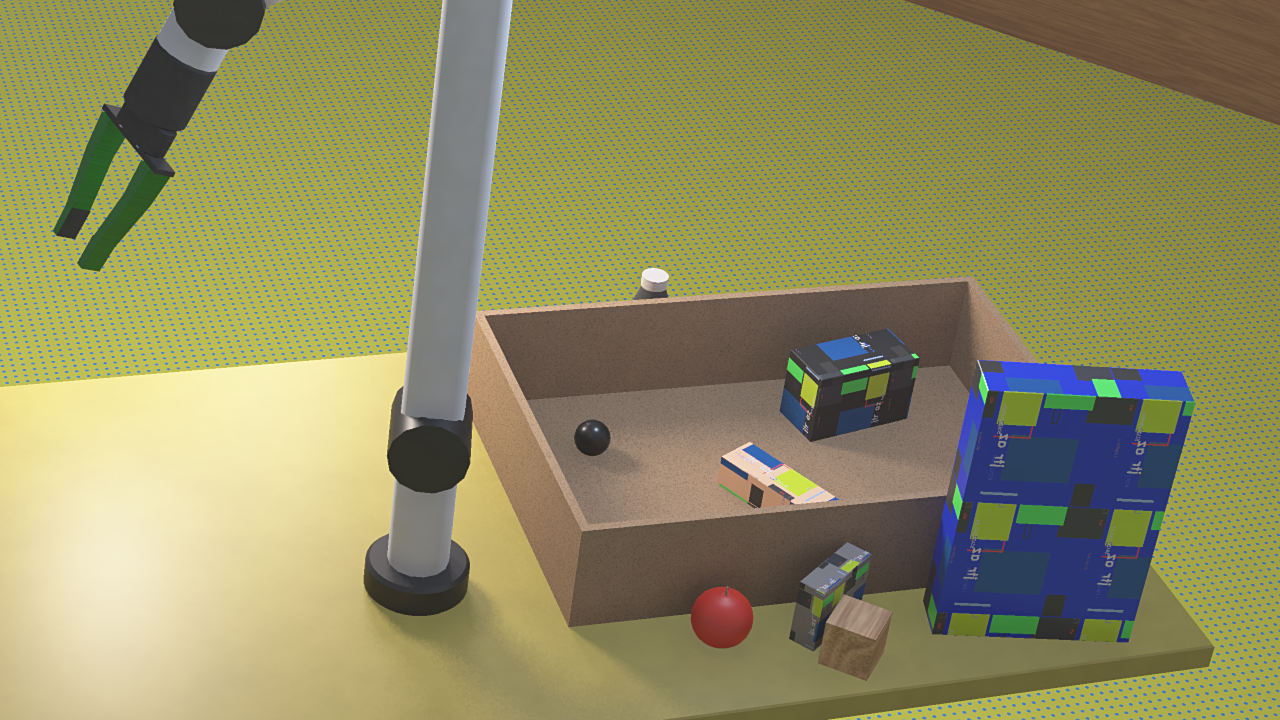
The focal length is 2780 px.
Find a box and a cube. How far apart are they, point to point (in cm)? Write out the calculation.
Box: at (1056, 500), depth: about 275.8 cm
Cube: at (855, 637), depth: about 274.5 cm
Offset in the image plane: about 24.1 cm
Depth offset = 275.8 - 274.5 = 1.3 cm
Straight-line distance = sqrt(offset in the image plane^2 + depth offset^2) = sqrt(24.1^2 + 1.3^2) = 24.1 cm
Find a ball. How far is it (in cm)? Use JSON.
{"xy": [592, 437], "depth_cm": 300.1}
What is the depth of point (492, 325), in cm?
303.0
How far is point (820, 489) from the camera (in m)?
2.96
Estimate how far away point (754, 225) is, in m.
5.36
